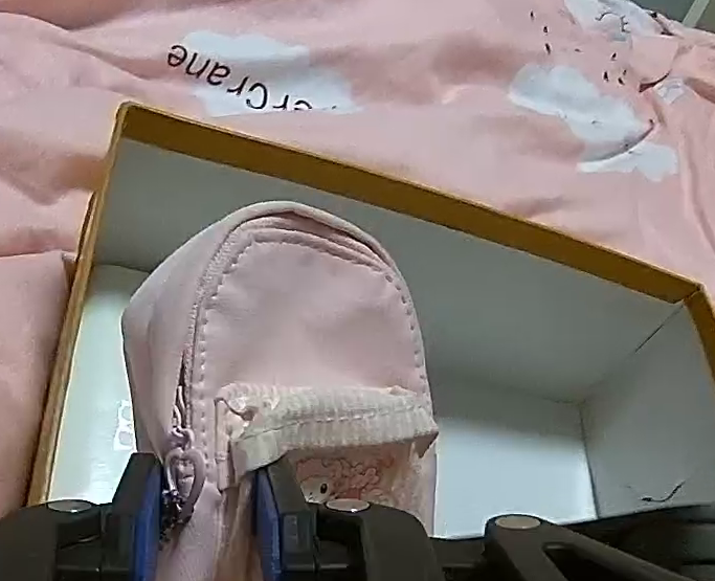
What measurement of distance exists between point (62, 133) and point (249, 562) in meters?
0.263

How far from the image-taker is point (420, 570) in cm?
8.6

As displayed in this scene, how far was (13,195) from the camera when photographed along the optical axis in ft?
1.004

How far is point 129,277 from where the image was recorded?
0.319 meters

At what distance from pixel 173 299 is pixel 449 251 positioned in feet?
0.710

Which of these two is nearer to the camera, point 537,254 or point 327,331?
point 327,331

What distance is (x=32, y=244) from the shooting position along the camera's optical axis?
299 mm

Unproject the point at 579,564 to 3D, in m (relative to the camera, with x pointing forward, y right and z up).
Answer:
(0.087, 0.028, -0.033)

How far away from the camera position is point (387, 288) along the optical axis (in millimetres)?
167

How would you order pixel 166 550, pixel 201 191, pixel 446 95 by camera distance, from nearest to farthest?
pixel 166 550
pixel 201 191
pixel 446 95

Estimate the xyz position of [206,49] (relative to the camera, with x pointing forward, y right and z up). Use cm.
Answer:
(48.9, -9.8, 16.2)

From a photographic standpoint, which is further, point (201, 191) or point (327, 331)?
point (201, 191)

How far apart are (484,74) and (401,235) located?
358 mm

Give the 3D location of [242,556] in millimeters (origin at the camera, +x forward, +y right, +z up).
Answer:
(129, -19, -47)

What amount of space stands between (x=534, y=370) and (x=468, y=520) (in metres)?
0.092

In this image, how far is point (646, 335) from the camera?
1.253 ft

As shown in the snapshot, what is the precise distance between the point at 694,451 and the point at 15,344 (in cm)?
31.1

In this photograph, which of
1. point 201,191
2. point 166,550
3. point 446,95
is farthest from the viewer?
point 446,95

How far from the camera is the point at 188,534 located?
127 millimetres

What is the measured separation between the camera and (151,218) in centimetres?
30.7

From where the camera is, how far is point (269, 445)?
132 millimetres

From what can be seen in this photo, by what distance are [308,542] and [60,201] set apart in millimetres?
259

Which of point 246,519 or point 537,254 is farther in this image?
point 537,254
